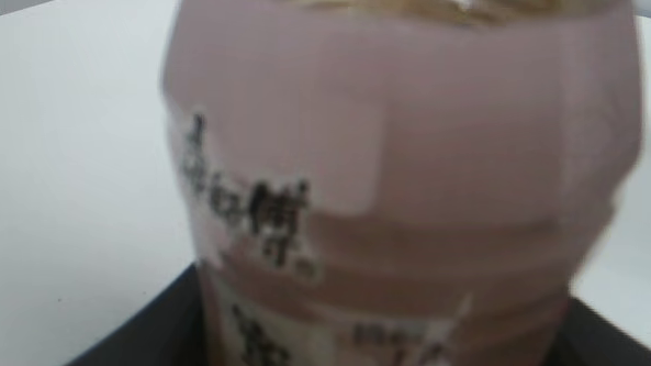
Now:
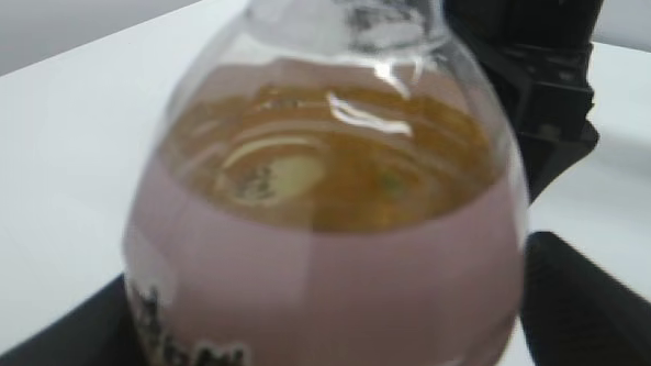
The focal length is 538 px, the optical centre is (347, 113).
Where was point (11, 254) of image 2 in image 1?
[29, 176]
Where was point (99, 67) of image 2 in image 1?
[124, 6]
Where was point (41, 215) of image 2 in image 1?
[60, 142]
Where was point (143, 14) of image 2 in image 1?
out of view
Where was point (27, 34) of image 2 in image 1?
out of view
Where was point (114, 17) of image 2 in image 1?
out of view
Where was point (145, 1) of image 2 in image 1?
out of view
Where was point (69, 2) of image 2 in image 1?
out of view
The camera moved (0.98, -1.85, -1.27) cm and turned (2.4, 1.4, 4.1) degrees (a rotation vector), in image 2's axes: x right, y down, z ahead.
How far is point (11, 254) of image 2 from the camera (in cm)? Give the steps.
Match in image 1: (29, 176)
Lens distortion: small
Without the rotation = (29, 176) rotated by (-2.4, -1.4, -4.1) degrees = (15, 224)
Parallax in y = 224 − 254 = -30 px
Pixels from centre = 224 − 113 = 111 px
Depth = (focal length × move down − pixels from centre × move ahead) ÷ parallax = (538 × (-1.85) − 111 × (-1.27)) ÷ (-30) = (-995.3 − (-140.97)) ÷ (-30) = -854.33 ÷ (-30) = 28.5 cm
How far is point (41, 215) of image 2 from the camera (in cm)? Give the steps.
Match in image 1: (60, 142)
Lens distortion: small
Without the rotation = (60, 142) rotated by (-2.4, -1.4, -4.1) degrees = (45, 187)
Parallax in y = 187 − 215 = -28 px
Pixels from centre = 187 − 113 = 74 px
Depth = (focal length × move down − pixels from centre × move ahead) ÷ parallax = (538 × (-1.85) − 74 × (-1.27)) ÷ (-28) = (-995.3 − (-93.98)) ÷ (-28) = -901.32 ÷ (-28) = 32.2 cm
